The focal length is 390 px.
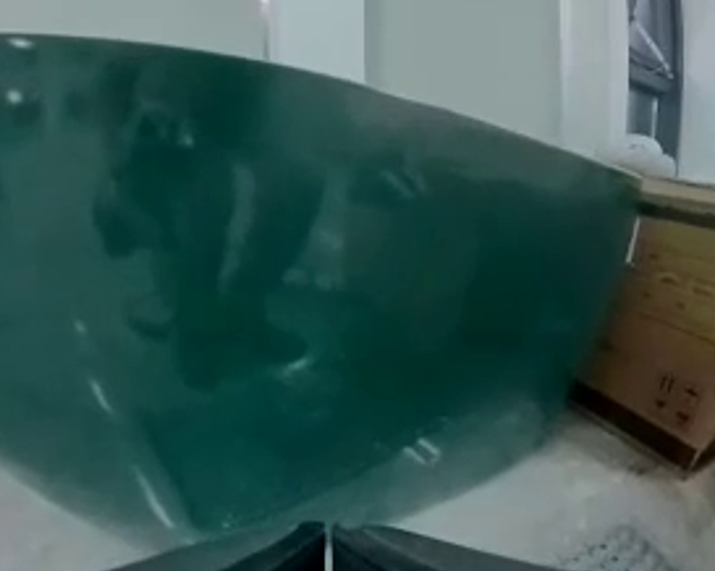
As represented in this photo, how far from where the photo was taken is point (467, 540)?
0.505m

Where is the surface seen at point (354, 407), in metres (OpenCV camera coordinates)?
(-0.002, 0.123, 0.386)

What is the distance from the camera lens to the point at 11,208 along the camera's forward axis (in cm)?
20.4

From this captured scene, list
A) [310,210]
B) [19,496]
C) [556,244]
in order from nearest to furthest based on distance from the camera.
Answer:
[310,210] → [556,244] → [19,496]

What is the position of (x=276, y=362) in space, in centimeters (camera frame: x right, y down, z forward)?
(-6.8, 6.5, 32.4)

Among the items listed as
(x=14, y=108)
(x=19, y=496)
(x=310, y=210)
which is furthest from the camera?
(x=19, y=496)

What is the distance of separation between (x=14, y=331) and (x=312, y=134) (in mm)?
259

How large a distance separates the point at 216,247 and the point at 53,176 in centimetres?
11.8

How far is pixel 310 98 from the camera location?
0.267 m

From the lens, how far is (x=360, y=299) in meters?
0.341

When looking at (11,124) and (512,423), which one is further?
(512,423)

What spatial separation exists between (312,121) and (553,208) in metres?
0.296

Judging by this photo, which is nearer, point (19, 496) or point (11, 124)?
point (11, 124)

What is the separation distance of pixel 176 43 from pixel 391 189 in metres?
0.936

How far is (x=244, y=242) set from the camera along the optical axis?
278 mm

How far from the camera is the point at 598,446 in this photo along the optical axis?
2.364ft

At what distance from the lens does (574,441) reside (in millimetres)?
741

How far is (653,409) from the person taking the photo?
0.679 metres

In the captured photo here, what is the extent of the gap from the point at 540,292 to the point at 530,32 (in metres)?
1.212

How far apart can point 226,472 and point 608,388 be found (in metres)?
0.807

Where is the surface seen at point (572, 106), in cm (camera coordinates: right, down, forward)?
(75.7, -64.5, 128.7)

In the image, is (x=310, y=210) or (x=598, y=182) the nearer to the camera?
(x=310, y=210)

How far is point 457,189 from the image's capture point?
35.2 centimetres
